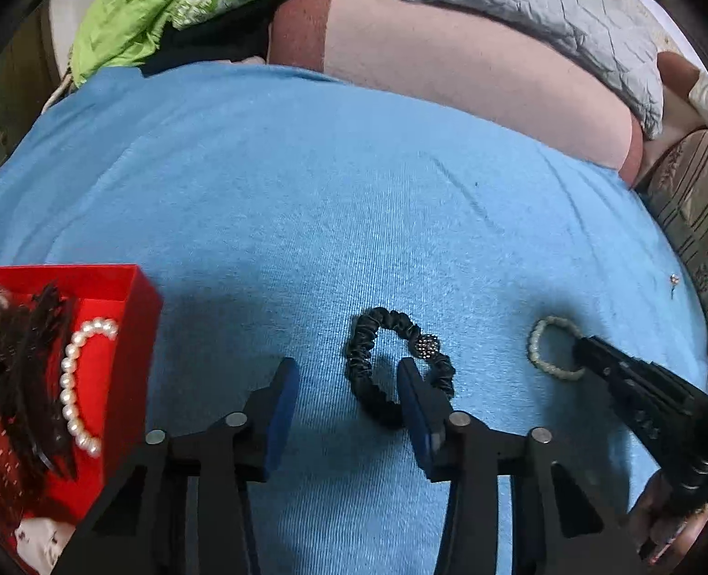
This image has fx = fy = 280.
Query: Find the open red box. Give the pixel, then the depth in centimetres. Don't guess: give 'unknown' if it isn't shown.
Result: (140,316), 10.5 cm
